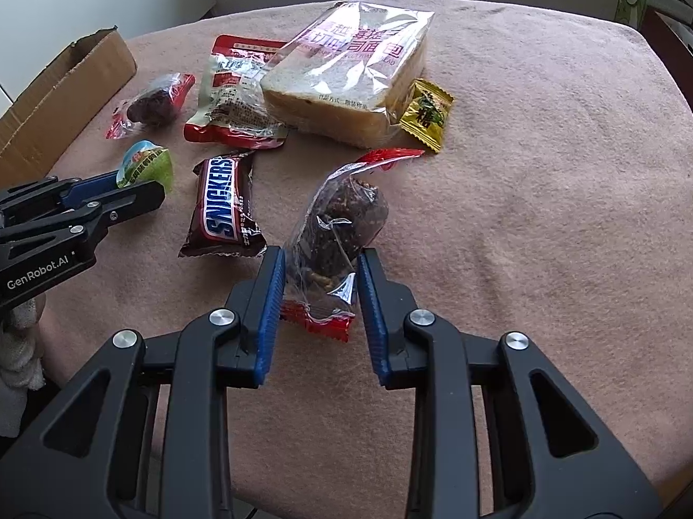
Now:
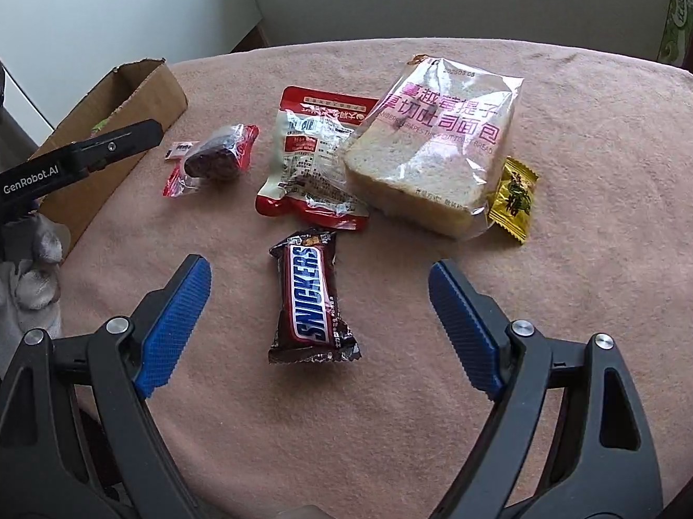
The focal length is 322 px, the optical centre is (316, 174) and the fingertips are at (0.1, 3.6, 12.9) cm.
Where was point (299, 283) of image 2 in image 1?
[212, 185]
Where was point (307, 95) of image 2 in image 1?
[236, 41]
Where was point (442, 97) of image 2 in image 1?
[353, 29]
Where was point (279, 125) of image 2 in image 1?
[209, 66]
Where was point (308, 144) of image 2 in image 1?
[233, 78]
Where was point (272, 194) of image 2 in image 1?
[199, 122]
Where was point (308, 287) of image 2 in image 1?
[220, 188]
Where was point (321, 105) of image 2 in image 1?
[249, 49]
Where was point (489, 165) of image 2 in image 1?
[394, 76]
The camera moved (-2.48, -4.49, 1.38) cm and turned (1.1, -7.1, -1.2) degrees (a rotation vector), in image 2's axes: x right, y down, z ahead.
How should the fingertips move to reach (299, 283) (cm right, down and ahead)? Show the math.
Same point in image 1: (212, 185)
Lens distortion: small
With the camera's turn undone = (212, 185) rotated by (-1.1, 7.1, 1.2) degrees = (254, 189)
Parallax in y = 189 - 283 = -94 px
Pixels from centre = 189 - 174 = 15 px
Depth = (focal length * move down - pixels from centre * move ahead) / parallax = (322 * (-4.49) - 15 * 1.38) / (-94) = (-1445.78 - 20.7) / (-94) = -1466.48 / (-94) = 15.6 cm
Right of the camera ~ -0.9 cm
Down from the camera ~ 5.5 cm
Offset = (right, down, depth) - fingertips = (-0.9, 5.5, 15.6) - (0.1, 3.6, 12.9) = (-1.0, 1.9, 2.7) cm
If I closed now, would that point be between the fingertips? no
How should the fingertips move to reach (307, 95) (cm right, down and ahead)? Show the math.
Same point in image 1: (236, 41)
Lens distortion: too large to triangulate
Depth by eye ~ 23.0 cm
Right of the camera ~ -0.7 cm
Down from the camera ~ -5.8 cm
Offset = (right, down, depth) - fingertips = (-0.7, -5.8, 23.0) - (0.1, 3.6, 12.9) = (-0.8, -9.4, 10.1) cm
If I closed now, would that point be between the fingertips? no
